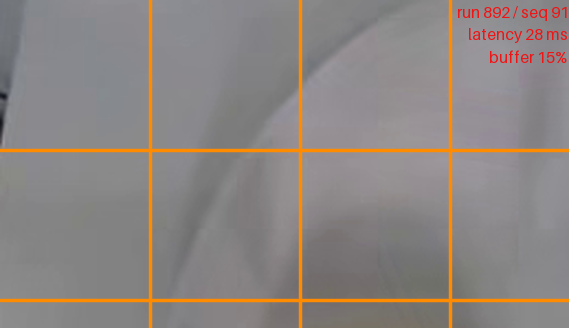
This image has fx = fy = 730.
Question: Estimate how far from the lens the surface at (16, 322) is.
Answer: 278 mm

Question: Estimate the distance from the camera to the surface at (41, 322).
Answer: 277 mm

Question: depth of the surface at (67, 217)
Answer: 280 mm

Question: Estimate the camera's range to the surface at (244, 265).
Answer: 259 mm

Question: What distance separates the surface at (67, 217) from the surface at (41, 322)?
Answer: 40 mm

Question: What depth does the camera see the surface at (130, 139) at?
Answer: 280 mm

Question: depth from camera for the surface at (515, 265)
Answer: 246 mm

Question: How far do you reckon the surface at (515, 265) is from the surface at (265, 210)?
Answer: 90 mm

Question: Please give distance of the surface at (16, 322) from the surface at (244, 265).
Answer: 89 mm

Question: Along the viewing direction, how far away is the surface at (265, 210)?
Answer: 258 mm

